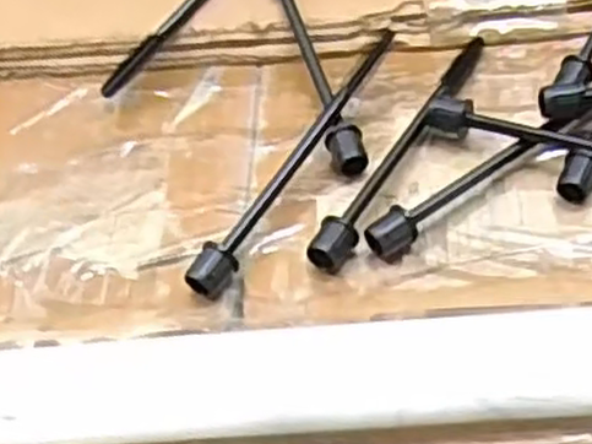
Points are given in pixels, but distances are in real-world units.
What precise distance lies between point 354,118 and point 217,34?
0.057 metres

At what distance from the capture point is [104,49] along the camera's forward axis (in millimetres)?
308

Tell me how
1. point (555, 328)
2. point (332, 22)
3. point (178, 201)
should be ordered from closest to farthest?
point (555, 328) < point (178, 201) < point (332, 22)

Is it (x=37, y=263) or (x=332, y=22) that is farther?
(x=332, y=22)

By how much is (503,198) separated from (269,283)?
0.070 m

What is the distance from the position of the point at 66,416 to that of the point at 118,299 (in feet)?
0.137

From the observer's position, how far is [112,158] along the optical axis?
27.9 cm

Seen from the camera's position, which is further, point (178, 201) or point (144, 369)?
point (178, 201)

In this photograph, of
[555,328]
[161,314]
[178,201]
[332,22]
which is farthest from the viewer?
[332,22]

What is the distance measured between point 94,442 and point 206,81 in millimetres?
130

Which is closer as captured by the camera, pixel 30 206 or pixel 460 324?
pixel 460 324

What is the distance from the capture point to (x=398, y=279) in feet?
0.774

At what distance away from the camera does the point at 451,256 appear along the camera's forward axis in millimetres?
239

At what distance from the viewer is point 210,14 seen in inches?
11.96

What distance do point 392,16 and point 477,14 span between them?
0.027 meters

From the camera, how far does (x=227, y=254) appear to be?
24.0 centimetres

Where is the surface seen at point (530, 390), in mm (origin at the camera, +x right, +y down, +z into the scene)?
(52, 38, 197)

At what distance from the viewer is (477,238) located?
0.243 m

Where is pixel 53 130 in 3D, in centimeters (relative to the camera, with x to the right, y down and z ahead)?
(-7.4, -2.8, 29.1)

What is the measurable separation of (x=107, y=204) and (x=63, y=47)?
0.071 meters

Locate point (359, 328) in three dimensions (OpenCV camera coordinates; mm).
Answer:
(15, 25, 214)

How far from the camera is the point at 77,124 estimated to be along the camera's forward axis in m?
0.293

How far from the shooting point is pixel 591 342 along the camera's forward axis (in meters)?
0.202
